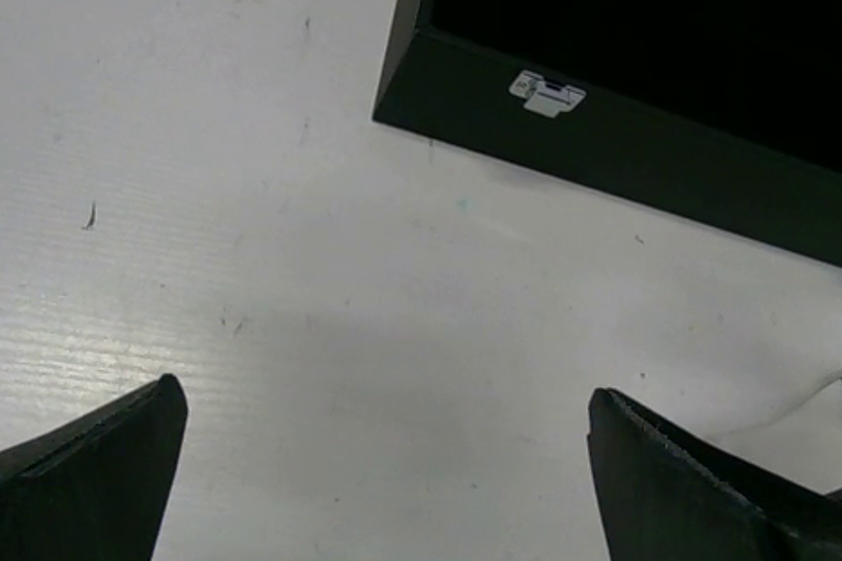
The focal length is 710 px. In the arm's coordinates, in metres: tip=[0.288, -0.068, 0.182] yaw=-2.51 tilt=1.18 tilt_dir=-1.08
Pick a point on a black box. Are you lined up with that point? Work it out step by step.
Black box: pixel (677, 45)
Going straight down, the gripper lands at: (275, 459)
Offset right in the image ≈ 0.189 m
Offset up in the image ≈ 0.216 m
Image right, in the arm's axes = (cos(yaw), sin(yaw)) = (cos(-2.51), sin(-2.51)) = (-0.807, -0.590)
Image up, in the arm's axes = (-sin(yaw), cos(yaw)) = (0.590, -0.807)
Move = offset right × image right + offset up × image up = 0.189 × (-0.807, -0.590) + 0.216 × (0.590, -0.807) = (-0.025, -0.286) m
Goal = tip + move = (0.288, -0.068) + (-0.025, -0.286) = (0.263, -0.354) m
Length of the move = √((-0.025)² + (-0.286)²) = 0.287 m
Lined up (within 0.02 m)? 0.287 ≥ 0.02, so no
